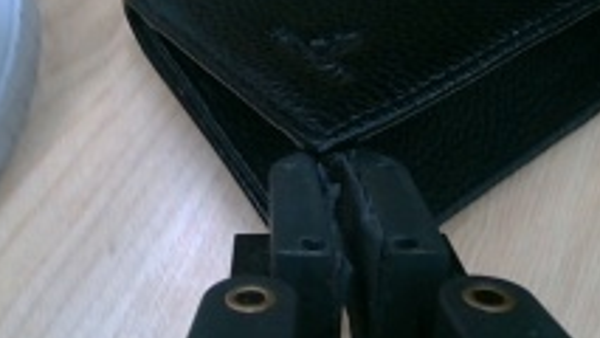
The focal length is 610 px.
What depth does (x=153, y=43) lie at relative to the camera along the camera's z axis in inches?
6.29

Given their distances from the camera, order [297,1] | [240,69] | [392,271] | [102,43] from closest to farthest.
[392,271], [240,69], [297,1], [102,43]

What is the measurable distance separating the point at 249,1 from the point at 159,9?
0.86 inches

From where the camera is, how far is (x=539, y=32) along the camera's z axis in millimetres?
130

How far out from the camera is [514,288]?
0.245ft

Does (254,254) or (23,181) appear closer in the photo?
(254,254)

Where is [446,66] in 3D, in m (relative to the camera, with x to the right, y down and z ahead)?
(0.028, -0.020, 0.120)

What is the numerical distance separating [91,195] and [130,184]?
10 mm

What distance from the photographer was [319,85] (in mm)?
116

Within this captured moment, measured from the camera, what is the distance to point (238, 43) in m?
0.13

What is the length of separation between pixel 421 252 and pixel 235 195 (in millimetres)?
89

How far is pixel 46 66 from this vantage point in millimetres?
168

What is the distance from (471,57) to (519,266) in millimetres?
64

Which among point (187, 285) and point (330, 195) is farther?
point (187, 285)

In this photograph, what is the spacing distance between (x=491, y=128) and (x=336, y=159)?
0.256 feet

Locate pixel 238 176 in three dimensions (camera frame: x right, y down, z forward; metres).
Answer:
(-0.015, 0.002, 0.149)

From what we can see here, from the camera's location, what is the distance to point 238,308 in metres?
0.07

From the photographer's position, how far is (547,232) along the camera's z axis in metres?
0.16

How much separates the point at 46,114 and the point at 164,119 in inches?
1.26

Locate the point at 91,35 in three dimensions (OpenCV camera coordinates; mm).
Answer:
(-60, -39, 173)

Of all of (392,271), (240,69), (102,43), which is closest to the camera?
(392,271)

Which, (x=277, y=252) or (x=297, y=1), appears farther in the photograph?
(x=297, y=1)

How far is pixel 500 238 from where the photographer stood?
162 mm
